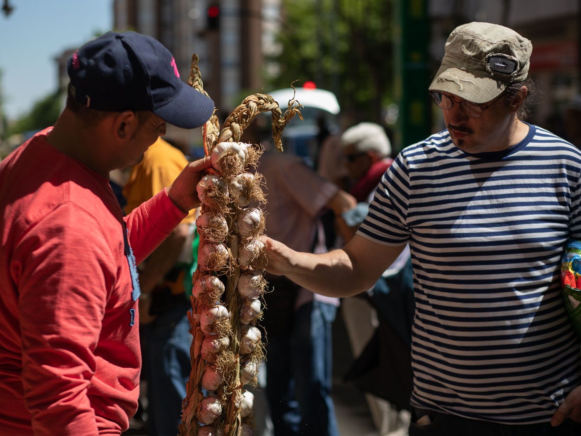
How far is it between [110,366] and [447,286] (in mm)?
1152

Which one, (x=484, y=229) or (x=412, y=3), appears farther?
(x=412, y=3)

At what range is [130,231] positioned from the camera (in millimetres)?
2130

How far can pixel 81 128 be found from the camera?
165cm

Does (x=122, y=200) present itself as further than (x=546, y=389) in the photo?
Yes

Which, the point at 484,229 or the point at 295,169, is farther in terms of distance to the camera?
the point at 295,169

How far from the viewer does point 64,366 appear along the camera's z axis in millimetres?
1458

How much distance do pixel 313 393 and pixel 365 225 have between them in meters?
1.87

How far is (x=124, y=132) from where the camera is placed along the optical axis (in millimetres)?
1661

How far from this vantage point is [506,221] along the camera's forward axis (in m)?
2.26

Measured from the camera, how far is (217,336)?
205 centimetres

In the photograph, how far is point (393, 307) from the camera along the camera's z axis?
407 centimetres

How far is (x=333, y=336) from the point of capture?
7291 mm

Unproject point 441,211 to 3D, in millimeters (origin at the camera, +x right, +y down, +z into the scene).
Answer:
(497, -22, 2334)

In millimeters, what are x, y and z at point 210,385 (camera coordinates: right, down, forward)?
(-233, 487, 2047)

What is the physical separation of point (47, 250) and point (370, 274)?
1329 millimetres

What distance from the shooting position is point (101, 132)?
165 centimetres

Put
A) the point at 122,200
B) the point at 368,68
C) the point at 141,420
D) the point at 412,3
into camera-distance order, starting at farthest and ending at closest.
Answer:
the point at 368,68 > the point at 412,3 > the point at 141,420 > the point at 122,200

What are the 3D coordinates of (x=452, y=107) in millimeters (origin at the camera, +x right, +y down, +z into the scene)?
(528, -360, 2307)

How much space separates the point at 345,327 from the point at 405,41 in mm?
4373

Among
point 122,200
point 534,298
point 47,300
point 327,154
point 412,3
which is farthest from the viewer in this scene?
point 412,3

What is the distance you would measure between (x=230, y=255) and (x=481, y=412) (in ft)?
3.18

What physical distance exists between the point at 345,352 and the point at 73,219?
19.6ft
